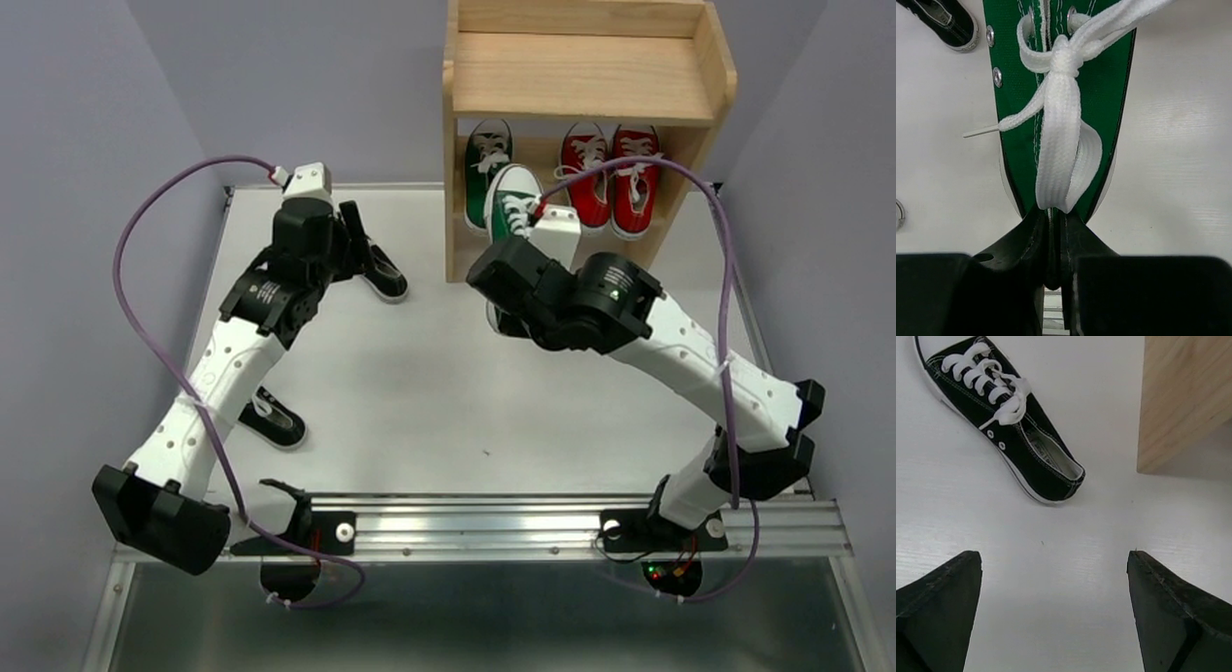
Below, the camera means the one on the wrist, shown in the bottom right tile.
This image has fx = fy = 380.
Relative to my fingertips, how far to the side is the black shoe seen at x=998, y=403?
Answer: 6.2 cm left
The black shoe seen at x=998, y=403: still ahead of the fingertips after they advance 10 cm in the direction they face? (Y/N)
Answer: Y
